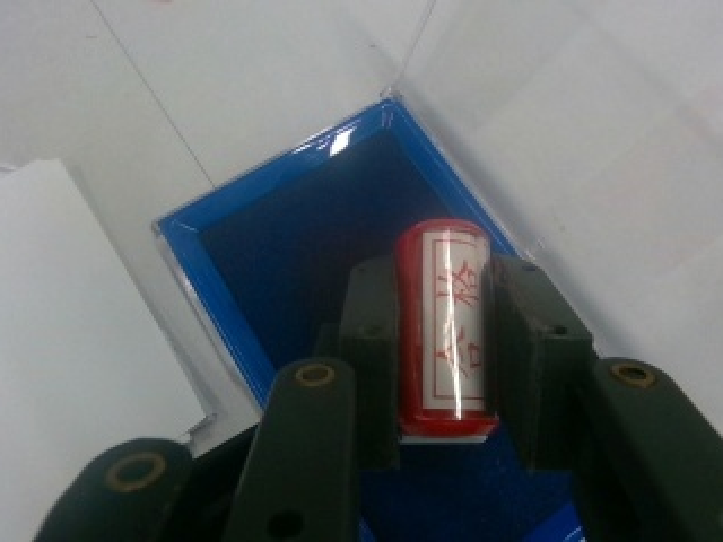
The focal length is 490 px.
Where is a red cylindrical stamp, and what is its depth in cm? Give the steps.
Location: (443, 245)
Edges: (442, 219), (448, 436)
Apparent size = √((448 − 442)² + (436 − 219)²) = 217 px
Real size ≈ 4.1 cm
Depth = focal length × real size / apparent size = 490 × 4.1 / 217 = 9.3 cm
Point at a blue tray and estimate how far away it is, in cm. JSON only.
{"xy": [272, 238], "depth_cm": 14.1}
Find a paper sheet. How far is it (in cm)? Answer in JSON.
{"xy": [55, 380], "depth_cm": 13.8}
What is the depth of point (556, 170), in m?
0.170
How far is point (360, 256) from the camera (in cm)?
14.1
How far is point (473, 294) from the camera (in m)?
0.092
